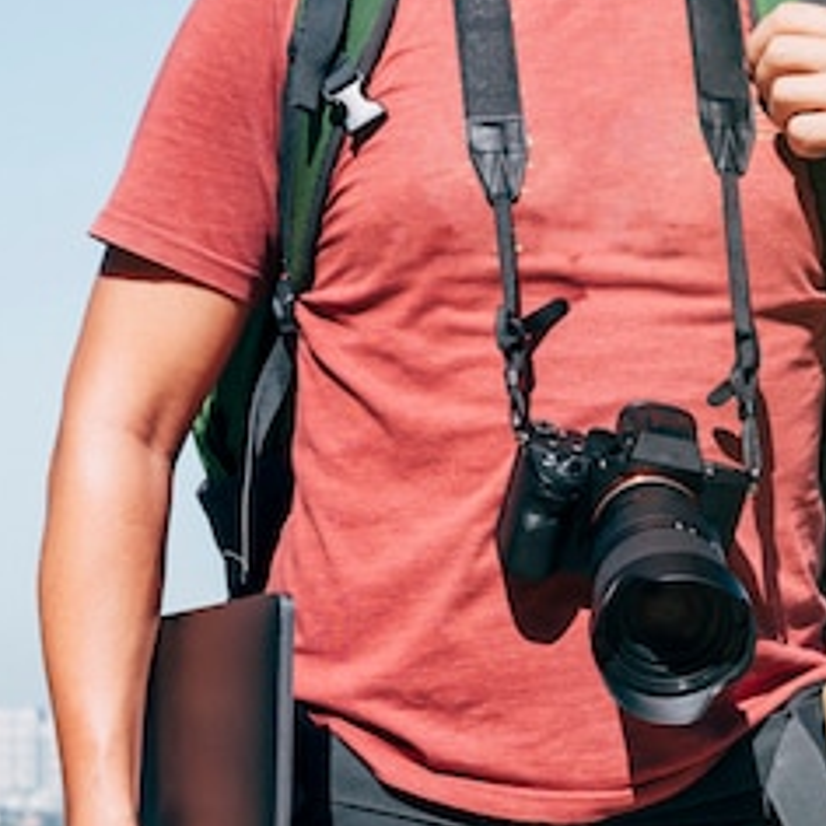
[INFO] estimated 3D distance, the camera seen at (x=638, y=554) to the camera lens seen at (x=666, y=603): 4 centimeters
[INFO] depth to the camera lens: 257 centimeters
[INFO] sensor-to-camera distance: 254 centimeters
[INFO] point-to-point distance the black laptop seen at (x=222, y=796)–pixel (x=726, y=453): 34 centimeters
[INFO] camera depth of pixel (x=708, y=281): 272 centimeters
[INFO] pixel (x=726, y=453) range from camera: 270 centimeters
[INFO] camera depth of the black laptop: 268 centimeters
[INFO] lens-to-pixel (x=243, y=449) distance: 284 centimeters
